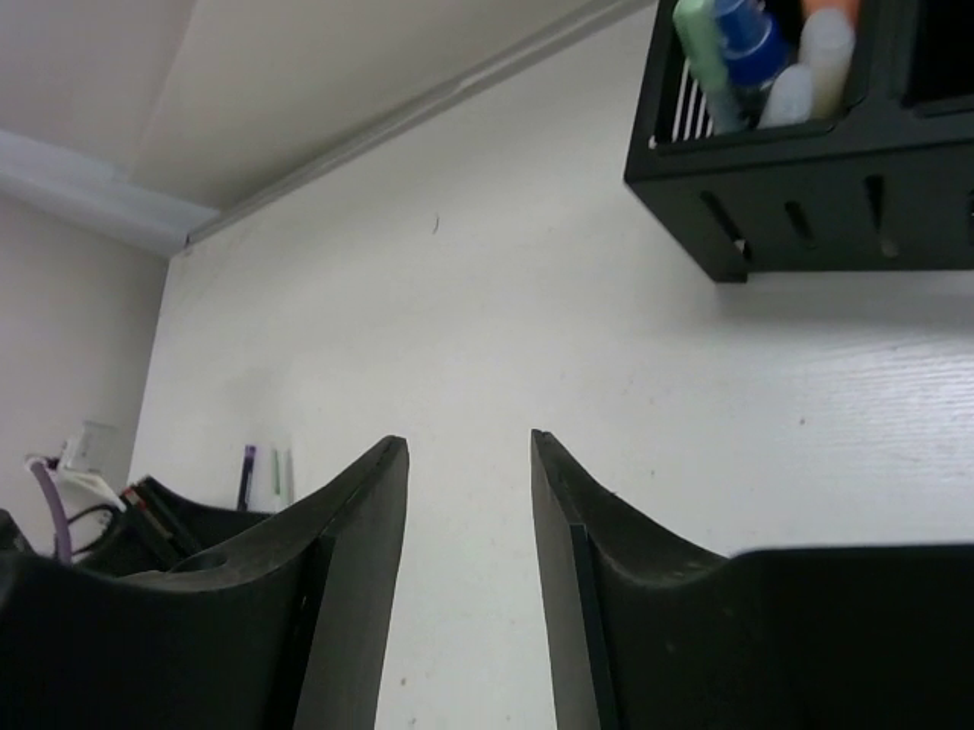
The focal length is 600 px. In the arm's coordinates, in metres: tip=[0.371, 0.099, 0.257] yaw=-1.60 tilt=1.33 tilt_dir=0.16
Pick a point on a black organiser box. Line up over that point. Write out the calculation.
Black organiser box: pixel (868, 189)
Spot straight below the gripper: (745, 533)
Gap right in the picture ~ 0.095 m
Gap up in the picture ~ 0.108 m
Picture right, in the arm's axes = (cos(yaw), sin(yaw)) = (cos(-1.60), sin(-1.60)) = (-0.029, -1.000)
Picture up, in the arm's axes = (-sin(yaw), cos(yaw)) = (1.000, -0.029)
Move = gap right * picture right + gap up * picture up = 0.095 * (-0.029, -1.000) + 0.108 * (1.000, -0.029) = (0.105, -0.098) m
Target = tip + move = (0.371, 0.099) + (0.105, -0.098) = (0.476, 0.001) m
Distance to move = sqrt(0.105**2 + (-0.098)**2) = 0.144 m
Lined up before moving (within 0.02 m)? 0.144 >= 0.02, so no
